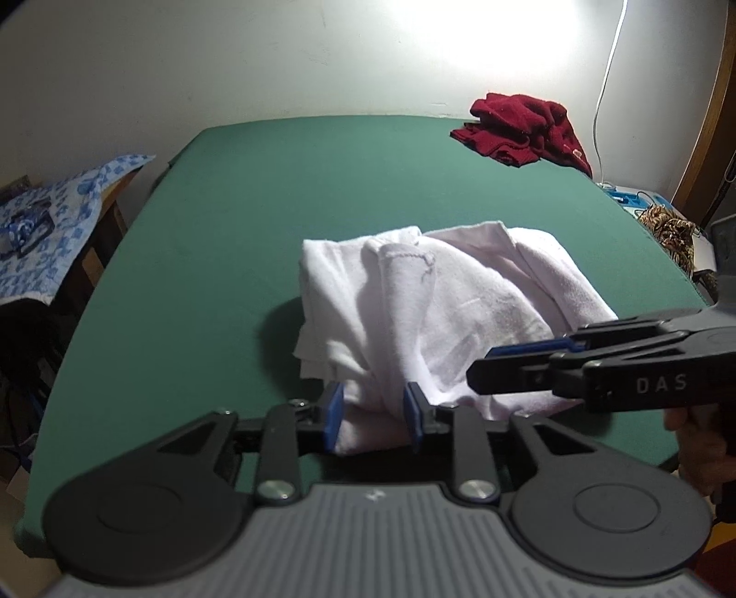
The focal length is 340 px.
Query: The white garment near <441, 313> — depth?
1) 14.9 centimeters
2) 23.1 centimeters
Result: 2
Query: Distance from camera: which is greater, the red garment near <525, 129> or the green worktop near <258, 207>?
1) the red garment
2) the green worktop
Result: 1
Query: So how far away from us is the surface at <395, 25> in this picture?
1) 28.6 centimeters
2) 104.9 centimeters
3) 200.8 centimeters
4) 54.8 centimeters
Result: 4
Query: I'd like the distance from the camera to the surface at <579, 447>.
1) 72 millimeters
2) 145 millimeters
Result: 1
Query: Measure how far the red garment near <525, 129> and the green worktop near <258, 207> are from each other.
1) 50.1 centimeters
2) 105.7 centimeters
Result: 1
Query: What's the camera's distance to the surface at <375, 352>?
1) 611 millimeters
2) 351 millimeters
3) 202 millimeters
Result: 3
